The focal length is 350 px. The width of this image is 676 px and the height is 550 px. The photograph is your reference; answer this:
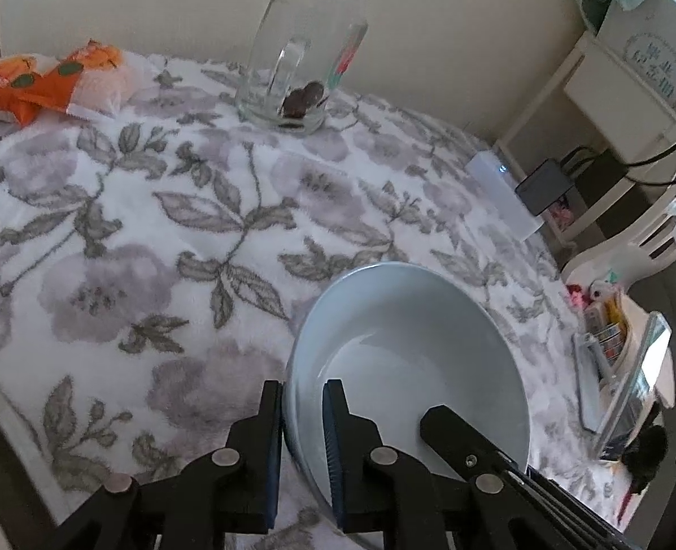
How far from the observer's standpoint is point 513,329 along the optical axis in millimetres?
280

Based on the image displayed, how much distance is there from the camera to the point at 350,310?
0.14 m

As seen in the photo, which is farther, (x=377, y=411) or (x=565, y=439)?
(x=565, y=439)

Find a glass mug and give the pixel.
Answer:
[300, 71]

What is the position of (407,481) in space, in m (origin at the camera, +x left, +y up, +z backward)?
(-0.017, -0.046, -0.067)

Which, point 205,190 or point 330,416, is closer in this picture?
point 330,416

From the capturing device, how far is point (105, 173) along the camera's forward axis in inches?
7.29

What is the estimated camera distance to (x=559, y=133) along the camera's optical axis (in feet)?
1.68

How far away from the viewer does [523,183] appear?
356 millimetres

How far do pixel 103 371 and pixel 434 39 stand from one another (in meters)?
0.50

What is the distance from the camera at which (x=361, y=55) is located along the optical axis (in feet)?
1.25

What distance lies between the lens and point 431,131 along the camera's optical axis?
417 millimetres

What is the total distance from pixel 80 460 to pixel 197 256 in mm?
127

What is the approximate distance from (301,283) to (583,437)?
0.33 meters

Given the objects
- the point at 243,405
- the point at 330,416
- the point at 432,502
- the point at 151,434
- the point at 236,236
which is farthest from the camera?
the point at 236,236

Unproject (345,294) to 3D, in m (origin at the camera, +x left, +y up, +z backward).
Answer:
(-0.003, -0.008, -0.133)

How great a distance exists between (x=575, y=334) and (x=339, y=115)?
14.18 inches

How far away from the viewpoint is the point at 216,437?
142 millimetres
